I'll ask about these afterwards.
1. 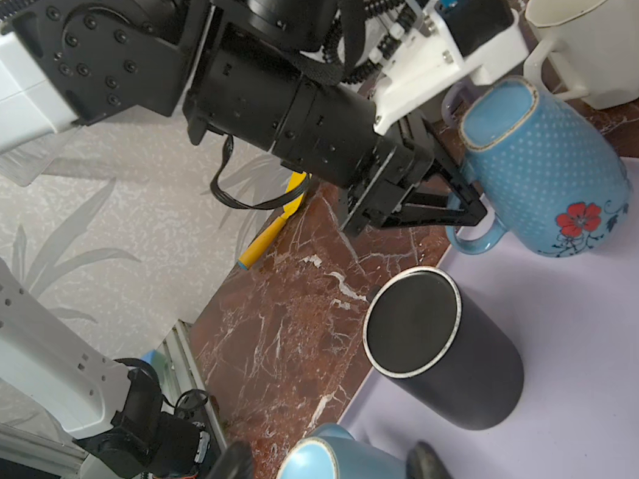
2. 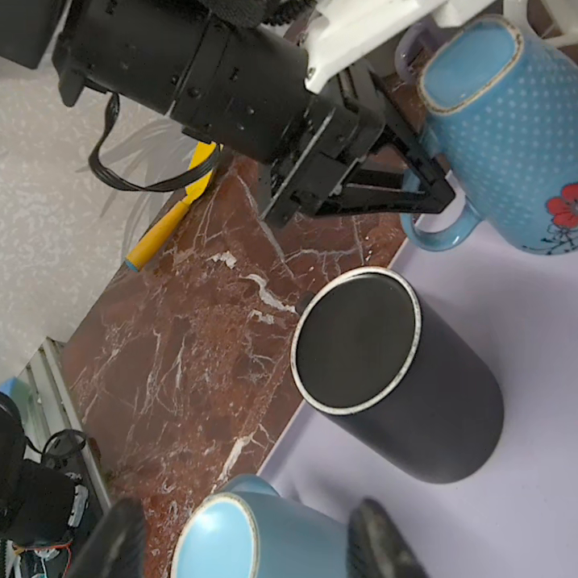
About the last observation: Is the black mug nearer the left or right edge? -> Right
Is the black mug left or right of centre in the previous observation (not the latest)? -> Right
